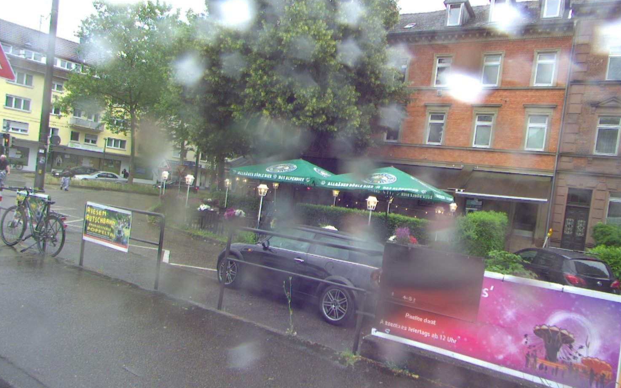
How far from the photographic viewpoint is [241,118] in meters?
18.7

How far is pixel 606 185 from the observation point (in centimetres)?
2037

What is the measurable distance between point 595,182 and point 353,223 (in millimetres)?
12598

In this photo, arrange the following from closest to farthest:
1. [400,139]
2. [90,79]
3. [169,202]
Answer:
[169,202]
[400,139]
[90,79]

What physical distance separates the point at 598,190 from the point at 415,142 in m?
10.1

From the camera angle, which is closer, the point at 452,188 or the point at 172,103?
the point at 452,188

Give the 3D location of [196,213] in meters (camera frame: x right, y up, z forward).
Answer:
(-4.93, -0.83, 18.28)

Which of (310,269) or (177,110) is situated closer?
(310,269)

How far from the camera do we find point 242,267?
7965mm

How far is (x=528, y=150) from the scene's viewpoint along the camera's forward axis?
22.6 meters

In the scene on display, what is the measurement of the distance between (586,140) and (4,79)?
2406cm

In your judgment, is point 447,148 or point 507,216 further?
point 447,148

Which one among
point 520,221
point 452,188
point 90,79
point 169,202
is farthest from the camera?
point 90,79

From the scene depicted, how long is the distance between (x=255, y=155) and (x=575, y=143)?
18.5 metres

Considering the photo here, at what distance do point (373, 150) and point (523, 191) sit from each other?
387 inches

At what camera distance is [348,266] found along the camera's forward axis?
644 centimetres

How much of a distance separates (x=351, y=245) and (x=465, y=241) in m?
5.89

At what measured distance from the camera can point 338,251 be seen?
774 cm

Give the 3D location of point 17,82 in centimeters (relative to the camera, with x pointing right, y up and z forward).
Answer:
(-302, 111, 446)

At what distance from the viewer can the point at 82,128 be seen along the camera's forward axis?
175 ft

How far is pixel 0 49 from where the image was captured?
4.34 metres

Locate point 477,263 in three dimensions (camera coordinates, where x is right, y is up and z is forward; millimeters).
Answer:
(4757, -1912, 11553)

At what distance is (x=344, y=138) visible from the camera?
21030mm
